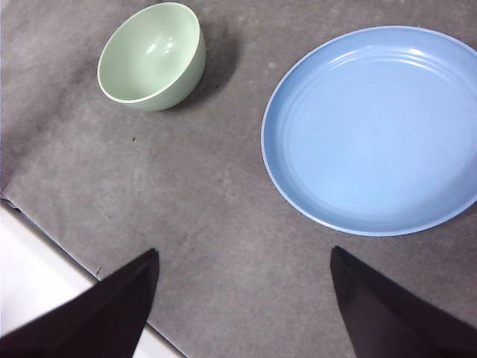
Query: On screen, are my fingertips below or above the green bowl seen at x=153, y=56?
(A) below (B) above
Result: A
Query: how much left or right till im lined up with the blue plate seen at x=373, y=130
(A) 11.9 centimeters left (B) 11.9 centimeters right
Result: B
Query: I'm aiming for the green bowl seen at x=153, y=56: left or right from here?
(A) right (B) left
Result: B
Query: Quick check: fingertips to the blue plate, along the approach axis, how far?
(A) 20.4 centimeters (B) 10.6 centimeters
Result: A
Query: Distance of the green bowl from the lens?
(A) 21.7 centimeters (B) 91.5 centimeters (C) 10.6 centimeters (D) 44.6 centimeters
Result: D
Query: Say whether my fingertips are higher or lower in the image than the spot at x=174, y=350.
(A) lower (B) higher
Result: B
